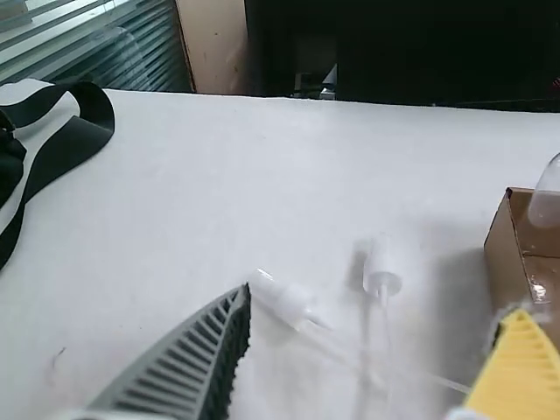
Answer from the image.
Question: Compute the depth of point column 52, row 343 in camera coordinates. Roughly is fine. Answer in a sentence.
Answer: Point column 52, row 343 is at a depth of 8 in.

